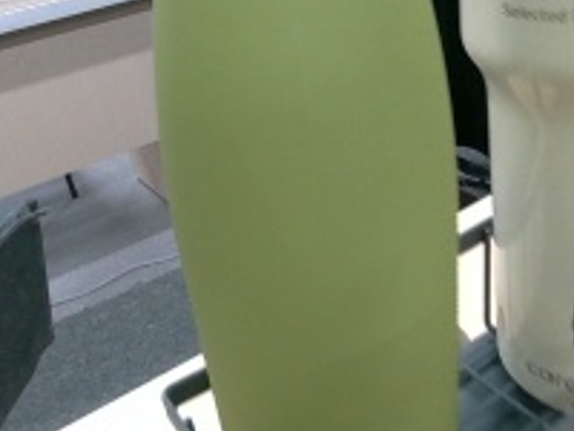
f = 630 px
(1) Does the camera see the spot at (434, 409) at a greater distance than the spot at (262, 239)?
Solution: yes
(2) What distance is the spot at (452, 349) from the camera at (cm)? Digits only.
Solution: 15.5
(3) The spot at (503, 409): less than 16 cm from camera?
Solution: no
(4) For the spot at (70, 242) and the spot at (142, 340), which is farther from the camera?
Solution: spot at (70, 242)
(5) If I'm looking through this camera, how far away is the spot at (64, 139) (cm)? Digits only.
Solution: 143.9
